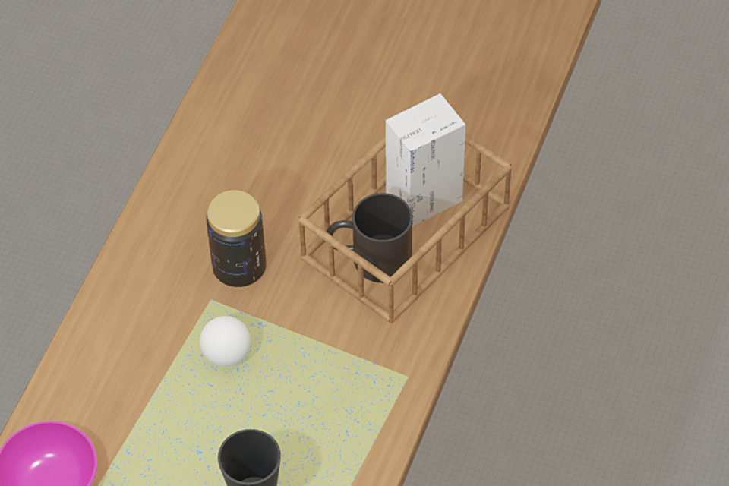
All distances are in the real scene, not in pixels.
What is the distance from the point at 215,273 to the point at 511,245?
112.1cm

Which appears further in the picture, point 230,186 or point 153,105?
point 153,105

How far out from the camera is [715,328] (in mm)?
3710

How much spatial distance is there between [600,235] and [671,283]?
163mm

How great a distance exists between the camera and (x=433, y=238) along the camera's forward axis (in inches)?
107.45

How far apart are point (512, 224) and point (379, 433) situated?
1233 mm

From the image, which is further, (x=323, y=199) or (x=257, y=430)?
(x=323, y=199)

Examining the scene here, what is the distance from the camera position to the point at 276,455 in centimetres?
255.9

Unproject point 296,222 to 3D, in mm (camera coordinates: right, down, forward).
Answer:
(-94, -28, 2868)

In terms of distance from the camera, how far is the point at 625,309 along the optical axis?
3736 mm

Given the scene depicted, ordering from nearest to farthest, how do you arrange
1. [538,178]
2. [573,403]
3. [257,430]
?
[257,430] < [573,403] < [538,178]

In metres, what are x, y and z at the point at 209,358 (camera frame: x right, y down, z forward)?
(-0.203, 0.150, 2.703)

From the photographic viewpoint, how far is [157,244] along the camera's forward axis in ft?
9.349

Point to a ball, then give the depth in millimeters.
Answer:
[225, 341], 2685 millimeters

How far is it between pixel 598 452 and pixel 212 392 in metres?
1.060

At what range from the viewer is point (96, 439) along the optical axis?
2675 millimetres

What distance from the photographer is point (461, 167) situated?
9.241 feet

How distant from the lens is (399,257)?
277.1 cm

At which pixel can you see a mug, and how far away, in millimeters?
(380, 232), 2845 millimeters
